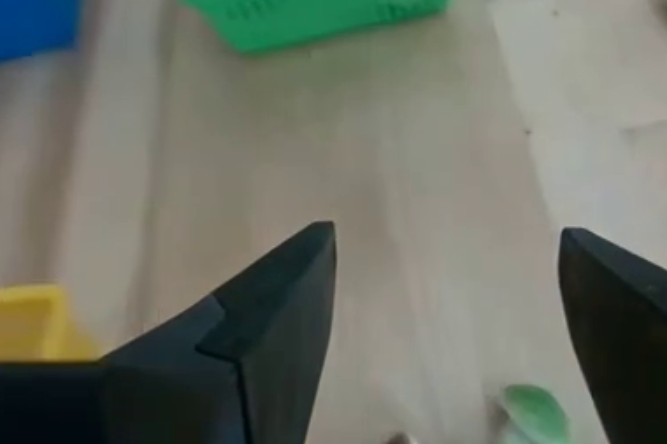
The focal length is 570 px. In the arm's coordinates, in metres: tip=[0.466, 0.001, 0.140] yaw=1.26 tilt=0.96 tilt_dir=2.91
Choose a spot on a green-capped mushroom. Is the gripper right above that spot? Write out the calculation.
Green-capped mushroom: pixel (534, 429)
Where the gripper would land: (465, 396)
Error right in the image ~ 0.024 m
Error up in the image ~ -0.015 m
Image right, in the arm's axes = (cos(yaw), sin(yaw)) = (cos(1.26), sin(1.26)) = (0.306, 0.952)
Image up, in the arm's axes = (-sin(yaw), cos(yaw)) = (-0.952, 0.306)
Move = error right * image right + error up * image up = 0.024 * (0.306, 0.952) + (-0.015) * (-0.952, 0.306) = (0.022, 0.018) m
New position = tip + move = (0.466, 0.001) + (0.022, 0.018) = (0.488, 0.019) m
Distance to move = sqrt(0.022**2 + 0.018**2) = 0.028 m
Lined up (within 0.02 m)? 0.028 >= 0.02, so no
